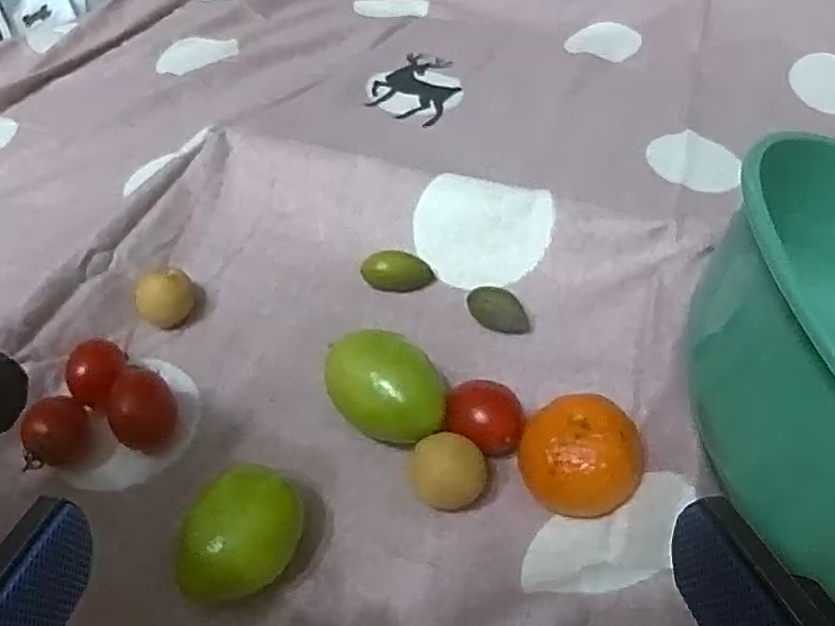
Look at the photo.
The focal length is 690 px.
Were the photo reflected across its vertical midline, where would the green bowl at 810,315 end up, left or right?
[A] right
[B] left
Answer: B
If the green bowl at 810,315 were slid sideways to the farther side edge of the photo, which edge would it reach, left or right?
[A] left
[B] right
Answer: A
